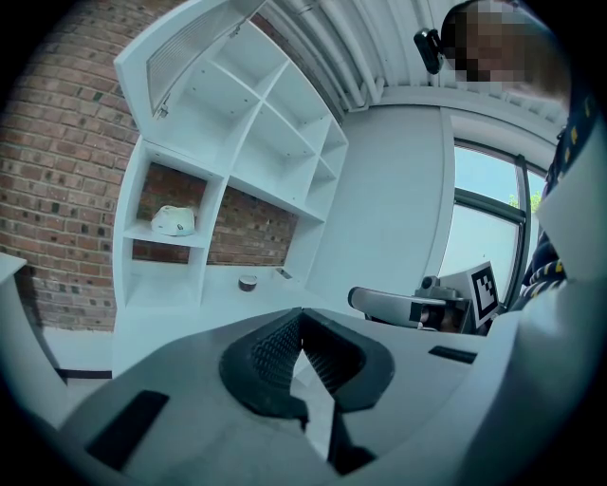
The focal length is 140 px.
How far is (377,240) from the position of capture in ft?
3.368

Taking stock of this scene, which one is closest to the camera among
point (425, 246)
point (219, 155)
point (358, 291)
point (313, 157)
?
point (358, 291)

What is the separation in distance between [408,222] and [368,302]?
1081 millimetres

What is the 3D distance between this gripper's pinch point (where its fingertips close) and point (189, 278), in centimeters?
67.2

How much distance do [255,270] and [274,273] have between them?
0.144 meters

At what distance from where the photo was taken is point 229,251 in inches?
32.94

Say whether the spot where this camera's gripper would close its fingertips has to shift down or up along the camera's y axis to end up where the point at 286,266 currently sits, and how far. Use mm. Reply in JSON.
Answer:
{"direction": "down", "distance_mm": 156}

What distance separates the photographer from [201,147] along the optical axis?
1.604 feet

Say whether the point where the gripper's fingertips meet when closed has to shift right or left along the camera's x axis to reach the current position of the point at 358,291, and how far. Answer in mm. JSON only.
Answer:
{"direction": "right", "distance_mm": 54}

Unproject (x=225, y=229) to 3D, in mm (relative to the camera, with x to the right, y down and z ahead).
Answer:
(-449, -63, 774)

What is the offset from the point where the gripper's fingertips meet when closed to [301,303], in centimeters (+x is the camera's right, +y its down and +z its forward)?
(-1.6, 32.1, 69.5)

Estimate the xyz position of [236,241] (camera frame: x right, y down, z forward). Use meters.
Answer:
(-0.415, 0.010, 0.856)

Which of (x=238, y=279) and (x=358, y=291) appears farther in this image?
(x=238, y=279)

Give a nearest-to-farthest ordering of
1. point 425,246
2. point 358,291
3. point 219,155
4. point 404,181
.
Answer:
1. point 358,291
2. point 219,155
3. point 425,246
4. point 404,181

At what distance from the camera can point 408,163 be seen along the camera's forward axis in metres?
0.949

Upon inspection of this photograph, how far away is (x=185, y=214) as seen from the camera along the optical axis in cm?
41.4

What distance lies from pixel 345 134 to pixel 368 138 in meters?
0.267

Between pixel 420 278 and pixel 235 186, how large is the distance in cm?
129.7

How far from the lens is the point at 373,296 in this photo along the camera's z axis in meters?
0.138

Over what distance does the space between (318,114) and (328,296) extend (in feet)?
4.468

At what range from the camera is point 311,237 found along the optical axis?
1.029 meters

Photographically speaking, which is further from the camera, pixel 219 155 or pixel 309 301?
pixel 309 301

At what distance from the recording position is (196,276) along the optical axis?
46.1 cm

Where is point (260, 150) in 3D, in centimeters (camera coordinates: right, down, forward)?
(-23.8, -50.6, 71.5)

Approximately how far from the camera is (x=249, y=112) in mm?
431

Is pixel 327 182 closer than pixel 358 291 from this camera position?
No

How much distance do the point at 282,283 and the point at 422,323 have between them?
910mm
